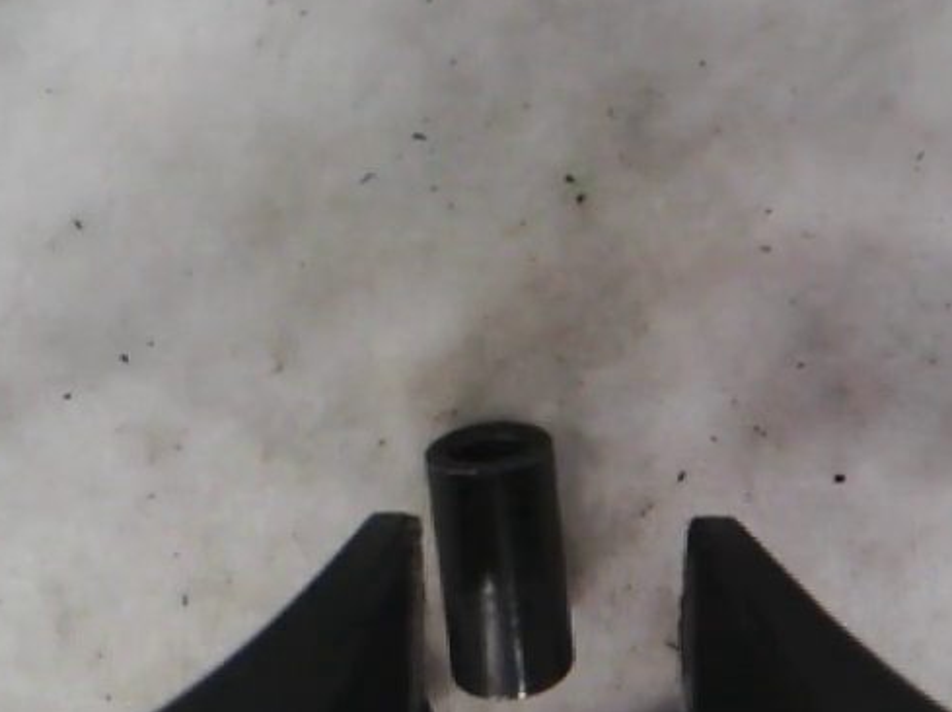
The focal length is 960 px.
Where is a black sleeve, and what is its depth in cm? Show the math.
Location: (495, 565)
Opposite edges: (486, 423), (515, 700)
Span in pixels = sqrt((515 - 486)^2 + (700 - 423)^2) = 279 px
Physical span ≈ 3.9 cm
Distance = focal length * physical span / span in pixels = 960 * 3.9 / 279 = 13.4 cm
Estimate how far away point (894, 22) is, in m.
0.132
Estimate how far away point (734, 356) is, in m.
0.143
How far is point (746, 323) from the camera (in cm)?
14.2
